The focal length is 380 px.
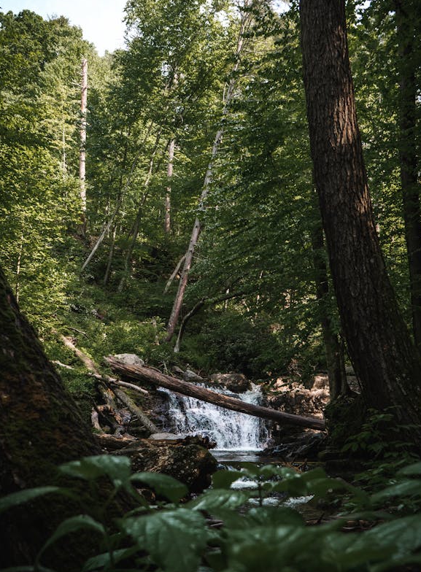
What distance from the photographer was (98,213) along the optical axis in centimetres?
2106

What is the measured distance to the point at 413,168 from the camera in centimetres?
505

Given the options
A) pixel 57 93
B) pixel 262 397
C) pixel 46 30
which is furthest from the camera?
pixel 57 93

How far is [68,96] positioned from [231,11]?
33.4ft

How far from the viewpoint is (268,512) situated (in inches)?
37.5

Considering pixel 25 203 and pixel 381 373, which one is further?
pixel 25 203

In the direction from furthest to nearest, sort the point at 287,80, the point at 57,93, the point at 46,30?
the point at 57,93
the point at 46,30
the point at 287,80

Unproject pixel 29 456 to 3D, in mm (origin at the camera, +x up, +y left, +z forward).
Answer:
(-653, 690, 1446)

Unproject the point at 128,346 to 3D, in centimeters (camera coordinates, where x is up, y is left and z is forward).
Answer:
(-212, 285, 1322)

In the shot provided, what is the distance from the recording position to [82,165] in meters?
20.2

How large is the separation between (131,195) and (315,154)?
1818cm

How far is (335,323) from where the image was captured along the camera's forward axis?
18.8ft

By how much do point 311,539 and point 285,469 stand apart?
503 millimetres

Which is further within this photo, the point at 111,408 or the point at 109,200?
the point at 109,200

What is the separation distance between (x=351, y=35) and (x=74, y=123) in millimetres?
18698

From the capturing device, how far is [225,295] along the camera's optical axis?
8.49m

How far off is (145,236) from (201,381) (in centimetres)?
1205

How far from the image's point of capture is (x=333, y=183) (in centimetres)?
361

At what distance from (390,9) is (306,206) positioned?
297 centimetres

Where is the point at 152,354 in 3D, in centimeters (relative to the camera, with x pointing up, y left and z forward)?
(-241, 201, 1318)

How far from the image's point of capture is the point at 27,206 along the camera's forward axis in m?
8.10

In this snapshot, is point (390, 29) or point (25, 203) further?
point (25, 203)

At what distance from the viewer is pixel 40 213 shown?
8.14 m
